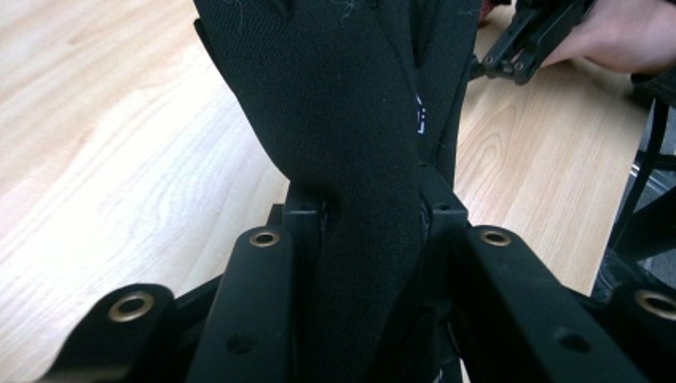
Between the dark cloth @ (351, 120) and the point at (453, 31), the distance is 4.6 centimetres.
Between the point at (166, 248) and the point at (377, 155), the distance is 18.1 centimetres.
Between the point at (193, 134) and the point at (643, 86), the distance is 37.7 centimetres.
